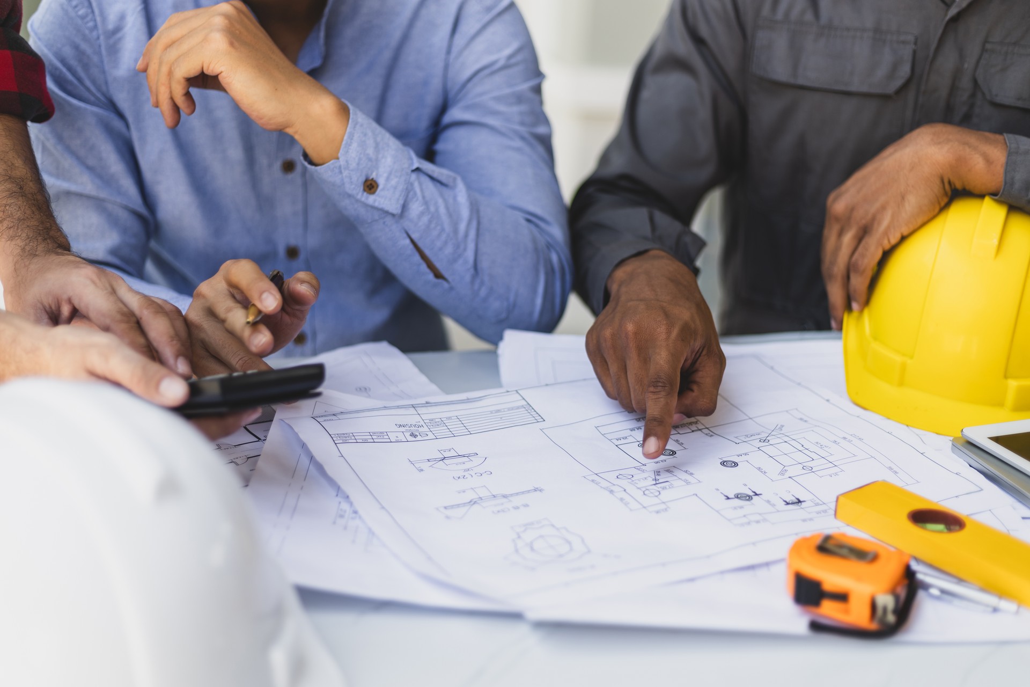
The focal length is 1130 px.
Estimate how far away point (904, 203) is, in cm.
95.8
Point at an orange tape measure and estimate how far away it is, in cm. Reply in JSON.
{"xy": [851, 584], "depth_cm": 66.8}
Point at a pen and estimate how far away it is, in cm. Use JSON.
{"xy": [960, 590], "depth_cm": 70.3}
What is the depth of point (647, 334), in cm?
92.4
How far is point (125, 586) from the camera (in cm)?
54.4
